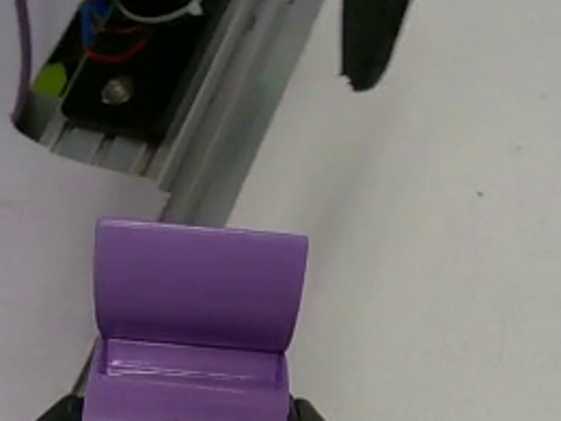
> At what distance from the camera does the purple brick at x=184, y=361 appear in cm? Answer in a sentence.
The purple brick at x=184, y=361 sits about 13.2cm away.
> Estimate the distance from the camera to the surface at x=514, y=318. [cm] Tell me briefly.
About 40.1cm.
> Tell me the distance from the camera to the surface at x=393, y=171. [cm] Tell me briefly.
Somewhere near 45.6cm.
> Length of the straight line joining the surface at x=128, y=46 and the purple brick at x=184, y=361 in cm? Tell me briefly.
Somewhere around 41.9cm.
> checking depth order, the surface at x=128, y=46 or the surface at x=514, y=406 nearer the camera? Answer in a sentence.
The surface at x=514, y=406 is the nearer one.
> Need the farther of the surface at x=527, y=396 and the surface at x=55, y=182 from the camera. Answer in a sentence.
The surface at x=55, y=182 is further.
> So how far away from us is the surface at x=227, y=57 in this picture in cm? Answer in a sentence.
I'd say 52.0cm.
